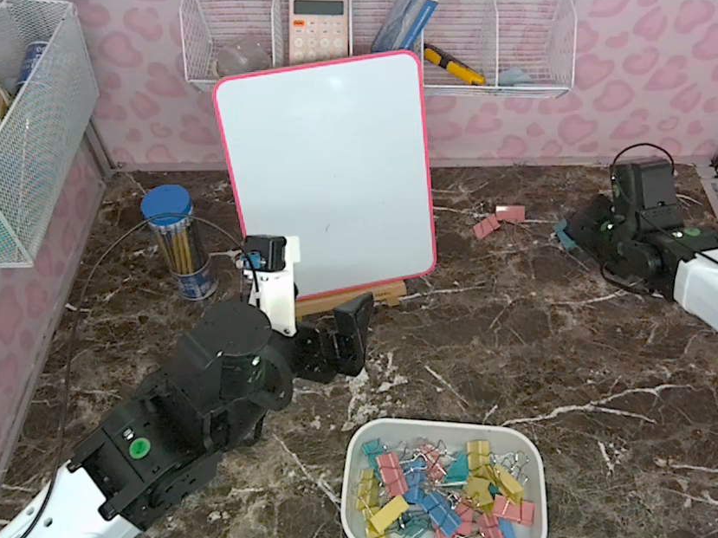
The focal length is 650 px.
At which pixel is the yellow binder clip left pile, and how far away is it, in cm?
(379, 513), 77.7 cm
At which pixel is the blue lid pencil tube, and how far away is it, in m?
(167, 209), 0.906 m
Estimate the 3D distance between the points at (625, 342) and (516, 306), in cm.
17.1
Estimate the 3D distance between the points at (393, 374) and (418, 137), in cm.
35.0
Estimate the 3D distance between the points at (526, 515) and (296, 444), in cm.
31.6
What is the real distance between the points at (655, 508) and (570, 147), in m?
0.661
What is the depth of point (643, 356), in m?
0.978
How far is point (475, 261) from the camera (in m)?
1.092
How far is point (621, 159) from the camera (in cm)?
126.9
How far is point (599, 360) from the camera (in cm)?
97.2
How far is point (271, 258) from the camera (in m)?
0.568
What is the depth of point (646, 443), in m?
0.894
